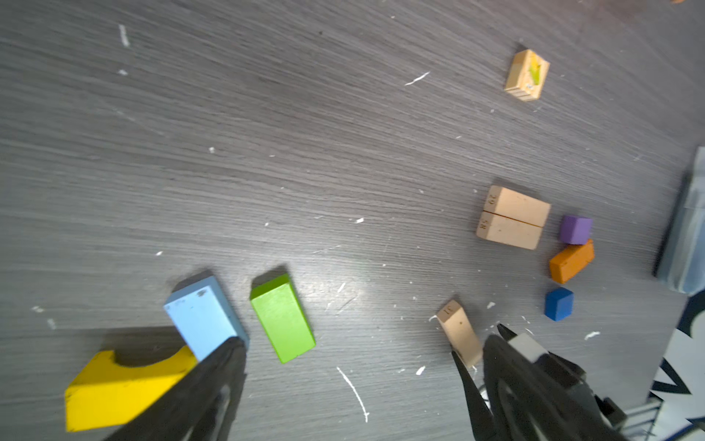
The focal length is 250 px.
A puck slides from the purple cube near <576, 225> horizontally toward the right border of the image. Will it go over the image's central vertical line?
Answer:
No.
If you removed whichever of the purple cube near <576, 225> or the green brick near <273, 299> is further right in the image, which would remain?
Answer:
The green brick.
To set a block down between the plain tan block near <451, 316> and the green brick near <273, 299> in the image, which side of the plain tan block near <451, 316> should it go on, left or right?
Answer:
Left.
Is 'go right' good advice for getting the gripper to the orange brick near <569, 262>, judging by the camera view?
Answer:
Yes.
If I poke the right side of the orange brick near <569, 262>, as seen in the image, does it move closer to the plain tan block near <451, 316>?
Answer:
Yes.
